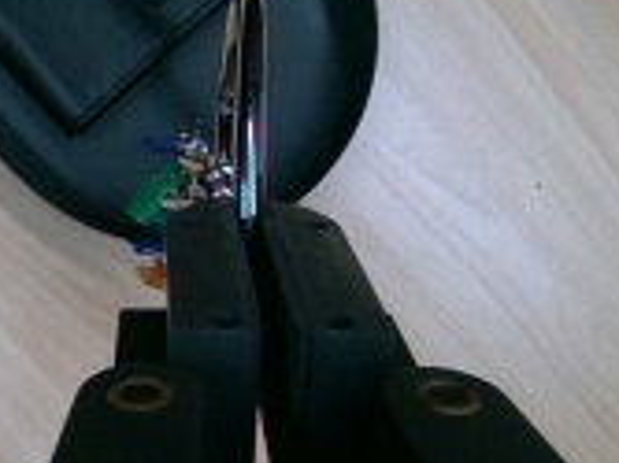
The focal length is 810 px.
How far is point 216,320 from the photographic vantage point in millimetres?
81

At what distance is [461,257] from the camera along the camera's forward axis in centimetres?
35.6

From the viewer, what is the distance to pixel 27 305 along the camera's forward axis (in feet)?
1.008

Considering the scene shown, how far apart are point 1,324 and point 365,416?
258 mm

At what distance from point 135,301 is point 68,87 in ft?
0.293

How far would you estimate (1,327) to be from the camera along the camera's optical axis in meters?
0.305

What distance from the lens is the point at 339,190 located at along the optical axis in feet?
1.115

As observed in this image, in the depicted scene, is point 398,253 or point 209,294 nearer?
point 209,294

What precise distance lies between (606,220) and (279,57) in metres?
0.160

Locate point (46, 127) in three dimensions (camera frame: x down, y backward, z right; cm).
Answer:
(-4.1, -30.3, -10.2)

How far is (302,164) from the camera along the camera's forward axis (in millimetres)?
330

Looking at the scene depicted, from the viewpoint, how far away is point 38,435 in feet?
1.020

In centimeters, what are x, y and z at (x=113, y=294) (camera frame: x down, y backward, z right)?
(2.5, -31.6, -7.9)

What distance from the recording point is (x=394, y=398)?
0.247 feet

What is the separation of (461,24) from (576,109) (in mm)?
63

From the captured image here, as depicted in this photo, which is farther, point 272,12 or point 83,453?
point 272,12

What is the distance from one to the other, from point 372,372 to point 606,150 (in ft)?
1.041

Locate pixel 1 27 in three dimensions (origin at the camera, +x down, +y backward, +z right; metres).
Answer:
(-0.075, -0.284, -0.113)

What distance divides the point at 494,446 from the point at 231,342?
26 mm

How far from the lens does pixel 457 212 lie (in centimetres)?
35.4

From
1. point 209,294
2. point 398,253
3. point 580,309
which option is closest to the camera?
point 209,294

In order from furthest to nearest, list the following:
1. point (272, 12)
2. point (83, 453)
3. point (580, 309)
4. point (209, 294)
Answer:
point (580, 309), point (272, 12), point (209, 294), point (83, 453)

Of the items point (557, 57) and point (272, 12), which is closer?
point (272, 12)
